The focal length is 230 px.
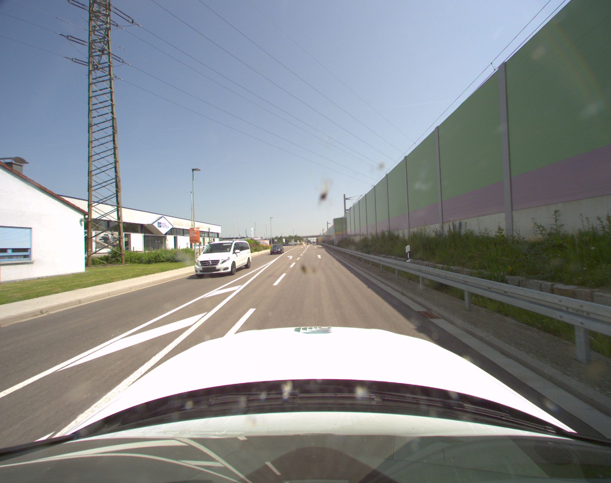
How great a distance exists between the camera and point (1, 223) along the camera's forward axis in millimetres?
11295

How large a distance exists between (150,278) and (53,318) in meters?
5.97

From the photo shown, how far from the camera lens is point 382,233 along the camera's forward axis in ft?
59.7

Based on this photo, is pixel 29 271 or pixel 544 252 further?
pixel 29 271

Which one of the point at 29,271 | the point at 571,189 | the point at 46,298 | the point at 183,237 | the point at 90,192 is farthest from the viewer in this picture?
the point at 183,237

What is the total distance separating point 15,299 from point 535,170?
16.2 m

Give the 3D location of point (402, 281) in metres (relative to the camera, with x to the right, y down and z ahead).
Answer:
(3.32, 1.46, 8.19)

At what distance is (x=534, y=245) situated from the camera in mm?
5736

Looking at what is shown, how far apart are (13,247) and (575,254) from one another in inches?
858

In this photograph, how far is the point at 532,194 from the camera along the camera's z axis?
6319mm

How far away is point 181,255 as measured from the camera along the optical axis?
22.3m

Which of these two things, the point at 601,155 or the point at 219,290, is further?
the point at 219,290

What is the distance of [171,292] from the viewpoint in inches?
321

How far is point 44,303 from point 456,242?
13579 mm

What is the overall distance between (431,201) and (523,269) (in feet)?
23.2

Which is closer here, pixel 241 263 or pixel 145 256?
pixel 241 263

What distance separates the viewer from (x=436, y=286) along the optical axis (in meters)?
7.06

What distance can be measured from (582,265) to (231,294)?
26.9 ft

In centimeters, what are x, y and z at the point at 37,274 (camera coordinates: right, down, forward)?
(-1512, 190, 1268)

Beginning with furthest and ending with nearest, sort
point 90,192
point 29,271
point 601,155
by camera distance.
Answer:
point 90,192, point 29,271, point 601,155

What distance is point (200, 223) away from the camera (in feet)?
183

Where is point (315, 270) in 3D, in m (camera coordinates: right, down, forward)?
(0.32, 1.63, 12.37)

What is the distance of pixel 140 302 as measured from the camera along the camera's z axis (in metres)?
6.77
